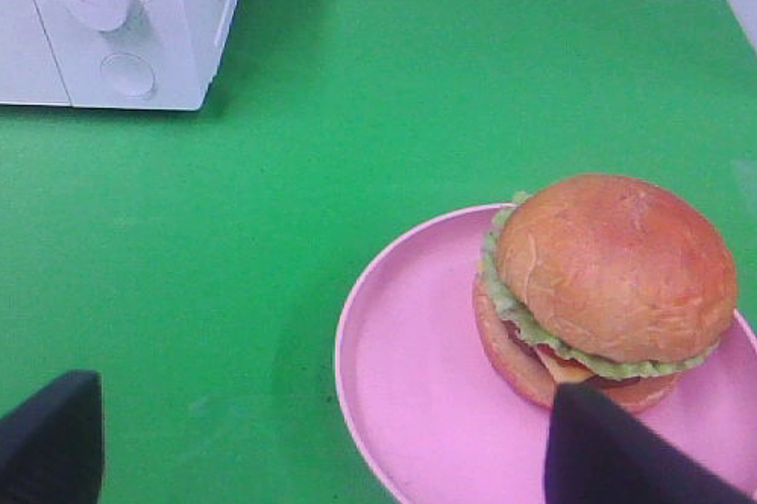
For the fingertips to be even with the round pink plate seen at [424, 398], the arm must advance 9.2in.
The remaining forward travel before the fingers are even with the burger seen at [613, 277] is 7.5in.
